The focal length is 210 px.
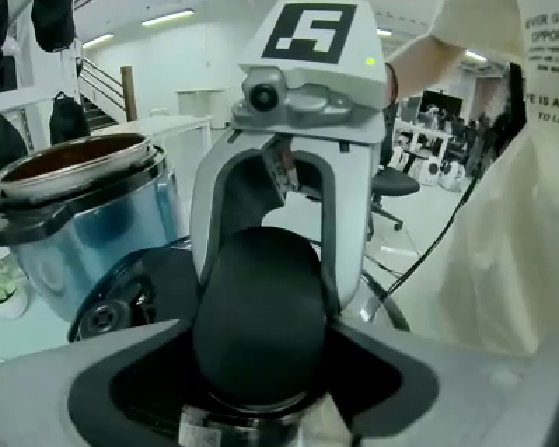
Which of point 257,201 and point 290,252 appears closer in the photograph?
point 290,252

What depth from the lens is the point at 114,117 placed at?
3.069m

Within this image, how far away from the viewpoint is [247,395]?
0.075 meters

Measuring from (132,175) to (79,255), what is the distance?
3.97 inches

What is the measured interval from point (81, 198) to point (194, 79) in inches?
186.51

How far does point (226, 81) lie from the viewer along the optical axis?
3606 mm

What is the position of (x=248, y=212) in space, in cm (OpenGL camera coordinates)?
(-2.4, 0.9, -16.0)

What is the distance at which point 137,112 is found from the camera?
375.7 centimetres

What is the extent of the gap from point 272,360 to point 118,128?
1600 millimetres

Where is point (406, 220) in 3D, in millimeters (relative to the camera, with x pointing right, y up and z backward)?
(1202, 21, -1866)

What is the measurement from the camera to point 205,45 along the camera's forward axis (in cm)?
322.1

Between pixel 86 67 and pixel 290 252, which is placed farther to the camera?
pixel 86 67

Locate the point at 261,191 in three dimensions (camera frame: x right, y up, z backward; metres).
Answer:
(-0.014, 0.025, -0.162)

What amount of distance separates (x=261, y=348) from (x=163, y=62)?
17.183ft

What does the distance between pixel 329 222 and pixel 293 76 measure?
0.088m

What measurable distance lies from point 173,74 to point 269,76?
4.986m

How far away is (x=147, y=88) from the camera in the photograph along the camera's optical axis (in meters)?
3.547

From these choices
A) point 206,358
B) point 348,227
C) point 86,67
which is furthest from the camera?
point 86,67

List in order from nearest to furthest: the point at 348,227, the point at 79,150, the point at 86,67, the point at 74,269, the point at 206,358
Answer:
the point at 206,358 → the point at 348,227 → the point at 74,269 → the point at 79,150 → the point at 86,67

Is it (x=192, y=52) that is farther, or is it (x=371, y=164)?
(x=192, y=52)

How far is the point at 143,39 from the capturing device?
3.011 meters

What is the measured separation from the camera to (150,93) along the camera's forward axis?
3598 mm

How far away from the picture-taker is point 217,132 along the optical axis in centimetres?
367.4
